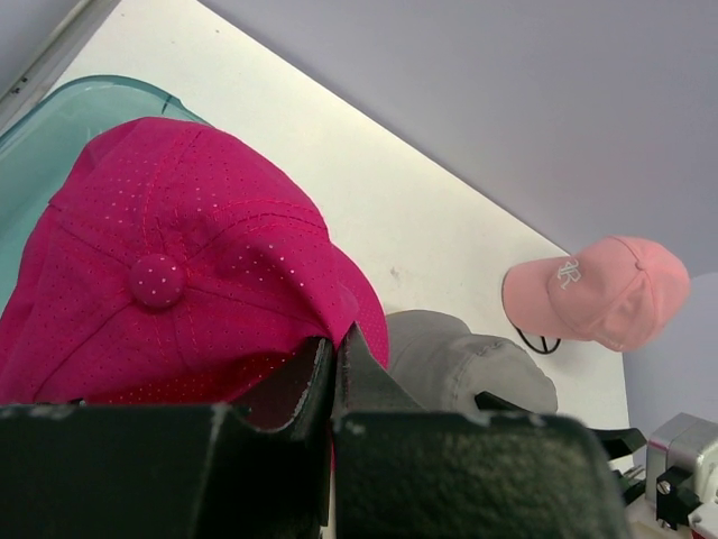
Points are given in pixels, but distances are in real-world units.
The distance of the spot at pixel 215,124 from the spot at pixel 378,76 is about 10.6 in.
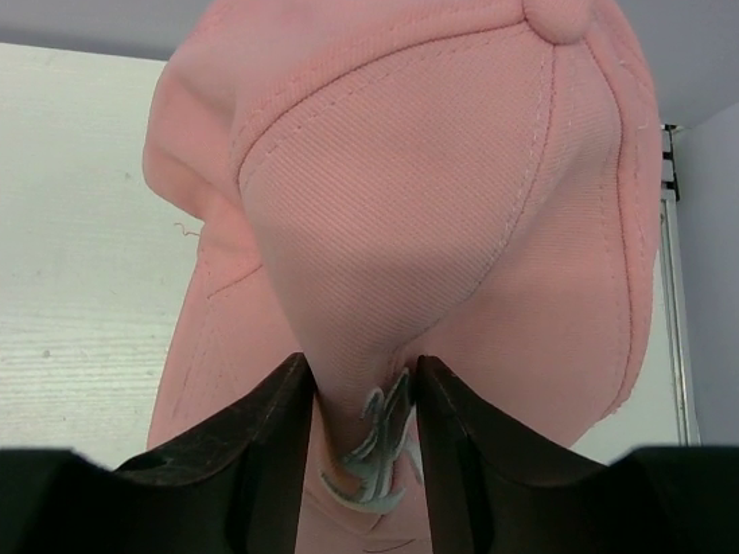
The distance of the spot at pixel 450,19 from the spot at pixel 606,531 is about 4.1 in.
